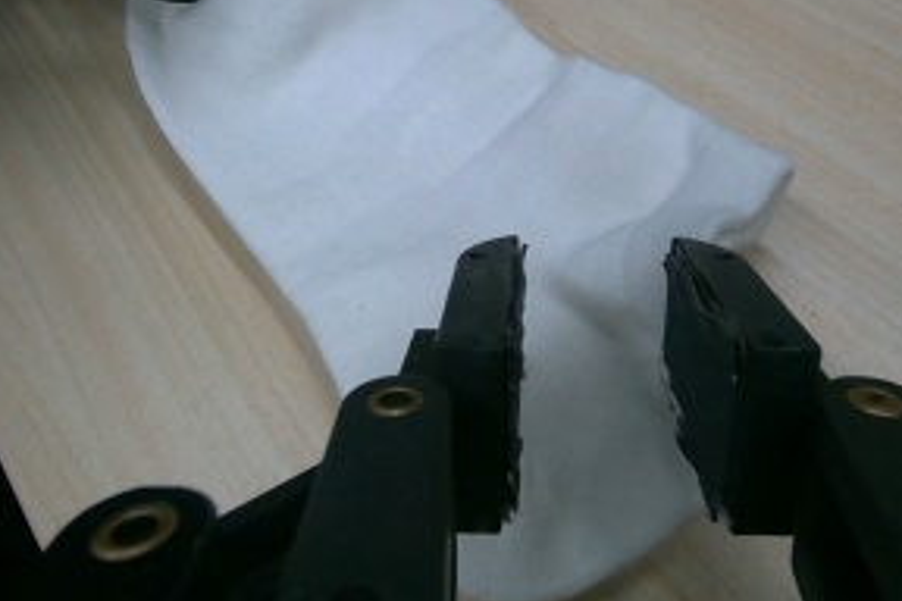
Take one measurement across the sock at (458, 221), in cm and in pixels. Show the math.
Actual size ≈ 7.8 cm
Edge pixels: (306, 321), (658, 91)
Size in pixels = √((658 − 306)² + (321 − 91)²) = 420 px
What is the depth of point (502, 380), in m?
0.069
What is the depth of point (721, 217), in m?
0.106
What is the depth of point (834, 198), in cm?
13.7
